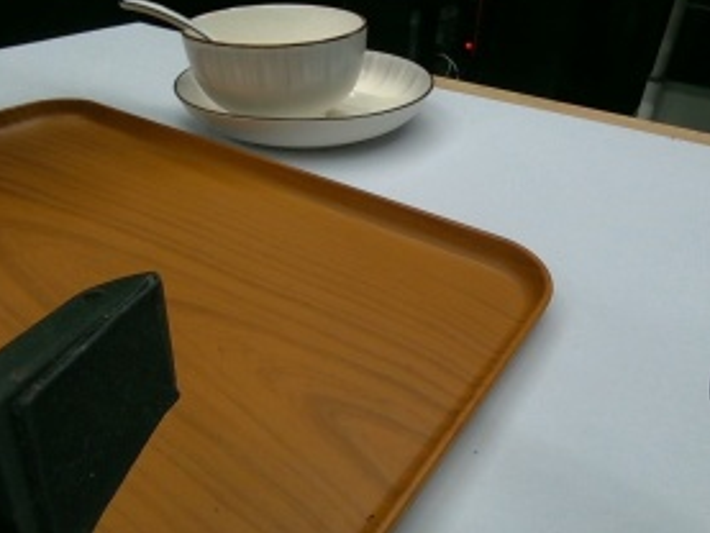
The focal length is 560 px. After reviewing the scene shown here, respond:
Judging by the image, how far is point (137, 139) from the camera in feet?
1.21

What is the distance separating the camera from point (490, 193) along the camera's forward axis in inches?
12.38

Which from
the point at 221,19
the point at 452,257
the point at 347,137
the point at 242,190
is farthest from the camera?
the point at 221,19

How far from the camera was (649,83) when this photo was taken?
1499 mm

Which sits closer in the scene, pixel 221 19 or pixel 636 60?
pixel 221 19

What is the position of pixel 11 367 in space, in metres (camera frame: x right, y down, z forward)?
(-0.038, 0.011, 0.064)

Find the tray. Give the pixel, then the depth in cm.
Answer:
[234,270], 25.1 cm

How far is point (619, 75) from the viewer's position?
1568mm

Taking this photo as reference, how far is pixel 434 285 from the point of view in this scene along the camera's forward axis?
0.24m

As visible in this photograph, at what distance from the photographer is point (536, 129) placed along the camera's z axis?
1.293ft

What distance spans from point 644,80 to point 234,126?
155.6 cm

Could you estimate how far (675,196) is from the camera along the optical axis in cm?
31.3

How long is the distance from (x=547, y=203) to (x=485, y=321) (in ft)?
0.39

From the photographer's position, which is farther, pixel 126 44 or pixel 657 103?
pixel 657 103

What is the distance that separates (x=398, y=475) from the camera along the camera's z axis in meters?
0.16

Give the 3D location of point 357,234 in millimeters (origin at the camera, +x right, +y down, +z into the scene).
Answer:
(2, -16, 273)

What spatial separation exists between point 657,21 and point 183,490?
67.54 inches

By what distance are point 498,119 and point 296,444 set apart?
31.3 cm
